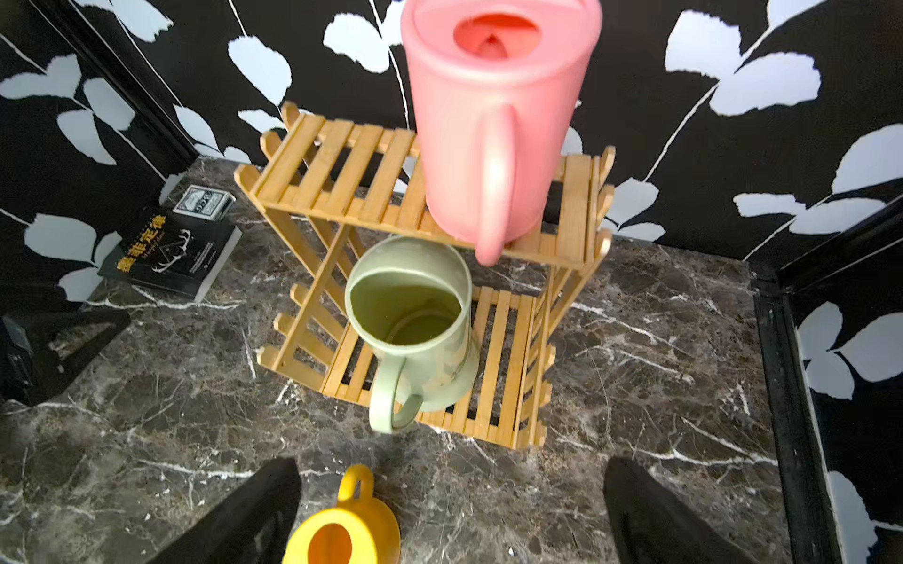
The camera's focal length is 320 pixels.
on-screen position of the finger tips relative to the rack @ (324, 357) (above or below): Below
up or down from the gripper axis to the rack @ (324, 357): Down
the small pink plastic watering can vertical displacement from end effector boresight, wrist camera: Up: 8.0 centimeters
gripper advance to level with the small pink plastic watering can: 9.3 centimeters
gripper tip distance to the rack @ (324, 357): 40.1 centimeters
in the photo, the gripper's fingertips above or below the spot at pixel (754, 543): Above
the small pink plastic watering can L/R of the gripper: Right
